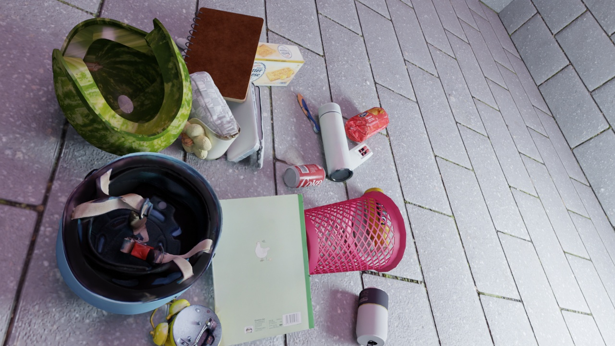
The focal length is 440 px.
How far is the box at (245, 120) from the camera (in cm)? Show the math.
Endpoints: (258, 86), (256, 166)
True size ≈ 18.8 cm
Size in pixels = sqrt((258 - 256)^2 + (166 - 86)^2) = 80 px
Distance from the camera = focal length * true size / size in pixels = 440 * 18.8 / 80 = 103.4 cm
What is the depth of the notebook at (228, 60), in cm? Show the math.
Endpoints: (246, 14), (227, 100)
True size ≈ 20.4 cm
Size in pixels = sqrt((246 - 227)^2 + (100 - 14)^2) = 88 px
Distance from the camera = focal length * true size / size in pixels = 440 * 20.4 / 88 = 102.0 cm
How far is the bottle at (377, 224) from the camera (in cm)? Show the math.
Endpoints: (371, 187), (381, 249)
True size ≈ 15.9 cm
Size in pixels = sqrt((381 - 371)^2 + (249 - 187)^2) = 63 px
Distance from the camera = focal length * true size / size in pixels = 440 * 15.9 / 63 = 111.0 cm
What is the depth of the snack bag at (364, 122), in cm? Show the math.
Endpoints: (346, 135), (386, 112)
True size ≈ 13.8 cm
Size in pixels = sqrt((386 - 346)^2 + (135 - 112)^2) = 46 px
Distance from the camera = focal length * true size / size in pixels = 440 * 13.8 / 46 = 132.0 cm
